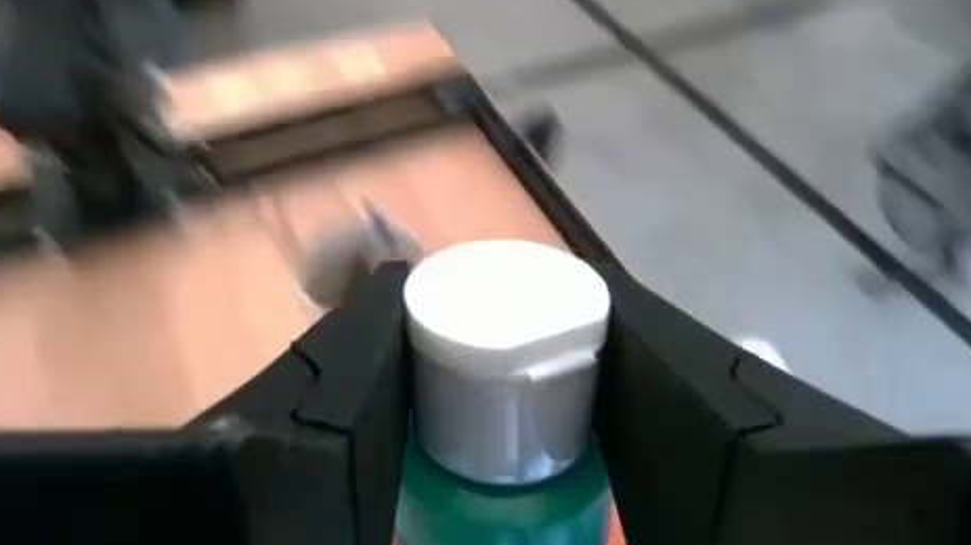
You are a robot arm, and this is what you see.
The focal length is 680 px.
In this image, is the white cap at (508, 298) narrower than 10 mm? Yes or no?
no
